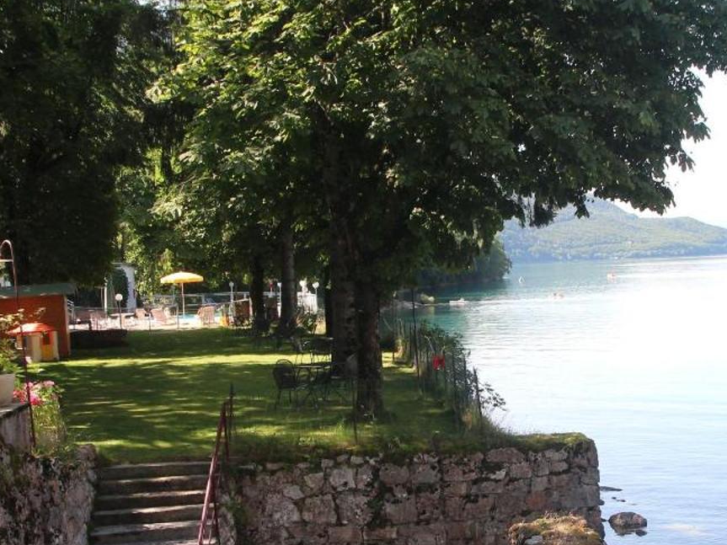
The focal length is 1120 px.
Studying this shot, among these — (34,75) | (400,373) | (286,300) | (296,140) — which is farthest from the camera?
(286,300)

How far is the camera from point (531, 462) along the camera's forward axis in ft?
52.2

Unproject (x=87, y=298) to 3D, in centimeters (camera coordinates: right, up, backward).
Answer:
(-1535, -156, -6490)

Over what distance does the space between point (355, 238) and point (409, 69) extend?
4.49 meters

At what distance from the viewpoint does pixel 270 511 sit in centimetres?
1532

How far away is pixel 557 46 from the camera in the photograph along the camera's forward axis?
17464mm

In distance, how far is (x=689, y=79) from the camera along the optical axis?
1817 centimetres

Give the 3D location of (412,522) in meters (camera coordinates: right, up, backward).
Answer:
(0.68, -3.50, -15.51)

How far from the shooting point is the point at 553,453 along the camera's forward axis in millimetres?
16036

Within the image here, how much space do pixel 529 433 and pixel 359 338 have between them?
3365 millimetres

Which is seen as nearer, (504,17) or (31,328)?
(504,17)

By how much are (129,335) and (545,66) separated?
78.7 feet

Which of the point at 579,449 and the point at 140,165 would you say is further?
the point at 140,165

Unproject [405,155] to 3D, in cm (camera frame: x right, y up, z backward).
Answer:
(67, 177, -1732)

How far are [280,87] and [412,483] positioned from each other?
7145mm

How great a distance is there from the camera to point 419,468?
1556cm

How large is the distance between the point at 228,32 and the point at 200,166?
3.75m

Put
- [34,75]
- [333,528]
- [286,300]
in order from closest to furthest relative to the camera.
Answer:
[333,528]
[34,75]
[286,300]

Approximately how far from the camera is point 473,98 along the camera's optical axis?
15.9 meters

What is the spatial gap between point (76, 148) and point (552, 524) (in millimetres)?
22775

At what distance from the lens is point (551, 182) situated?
17.2 m

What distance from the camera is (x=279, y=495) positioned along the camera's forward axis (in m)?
15.3
